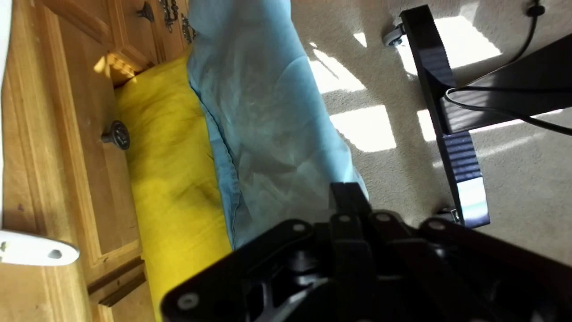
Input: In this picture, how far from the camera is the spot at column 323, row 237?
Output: 12.4 centimeters
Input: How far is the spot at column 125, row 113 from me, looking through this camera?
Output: 46.2 centimeters
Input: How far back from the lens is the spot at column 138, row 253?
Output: 36.6 centimeters
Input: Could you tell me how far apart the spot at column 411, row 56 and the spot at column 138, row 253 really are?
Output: 91.6 centimeters
